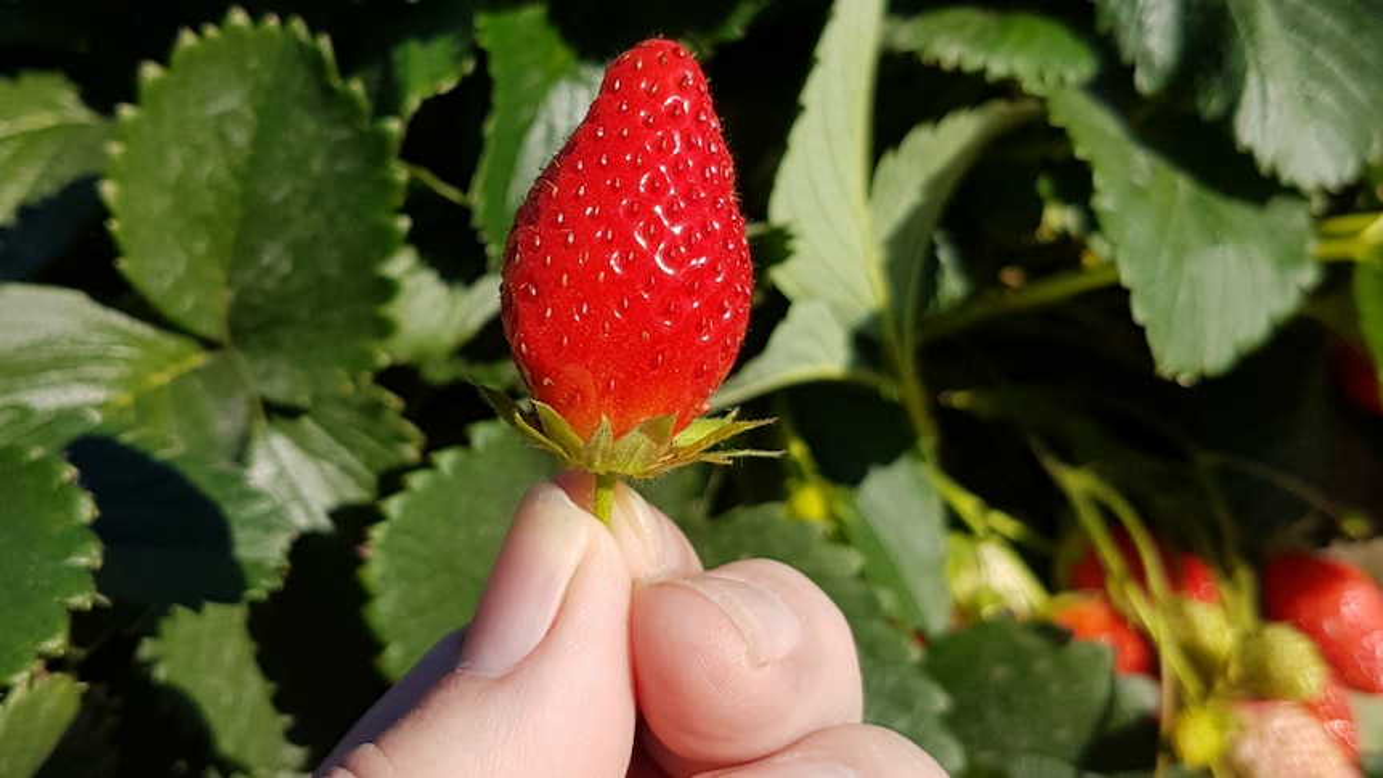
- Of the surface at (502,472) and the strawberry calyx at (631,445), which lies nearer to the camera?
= strawberry calyx at (631,445)
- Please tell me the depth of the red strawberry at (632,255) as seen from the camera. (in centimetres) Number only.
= 18.1
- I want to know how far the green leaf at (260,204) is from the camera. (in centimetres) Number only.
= 26.1
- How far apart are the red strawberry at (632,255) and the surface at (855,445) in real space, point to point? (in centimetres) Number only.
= 12.5
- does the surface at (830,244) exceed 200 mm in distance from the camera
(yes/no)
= Yes.
